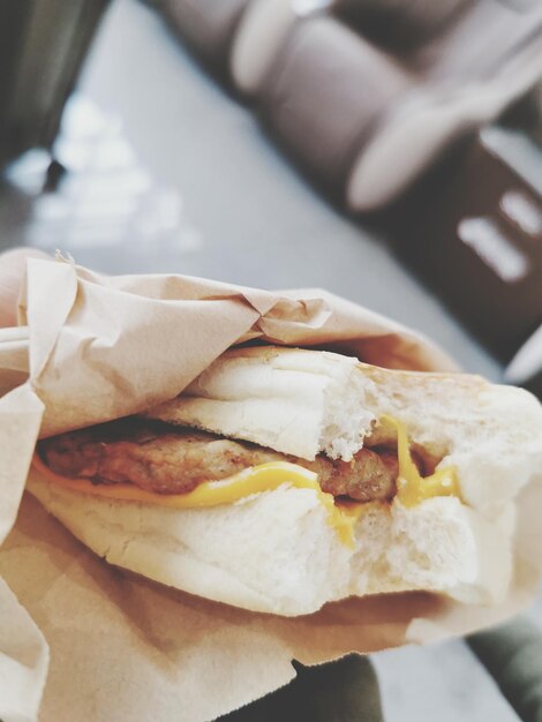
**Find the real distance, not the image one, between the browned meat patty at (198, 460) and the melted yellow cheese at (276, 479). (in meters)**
0.017m

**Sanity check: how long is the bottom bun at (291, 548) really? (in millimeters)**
102mm

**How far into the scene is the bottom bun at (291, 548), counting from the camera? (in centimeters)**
20.7cm

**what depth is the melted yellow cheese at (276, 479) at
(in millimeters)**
212mm

